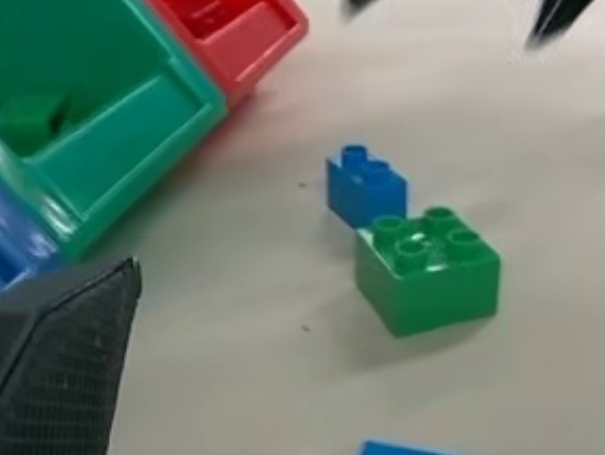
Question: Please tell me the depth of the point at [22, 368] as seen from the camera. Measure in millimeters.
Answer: I'd estimate 70 mm.

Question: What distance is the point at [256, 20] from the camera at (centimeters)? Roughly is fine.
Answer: About 39 cm.

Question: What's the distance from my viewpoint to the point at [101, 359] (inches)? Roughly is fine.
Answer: 4 in or so.

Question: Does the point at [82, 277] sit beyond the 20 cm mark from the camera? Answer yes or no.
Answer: No

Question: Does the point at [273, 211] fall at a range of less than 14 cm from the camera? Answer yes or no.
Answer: No

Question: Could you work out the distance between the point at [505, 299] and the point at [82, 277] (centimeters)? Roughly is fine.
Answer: About 18 cm, straight-line.

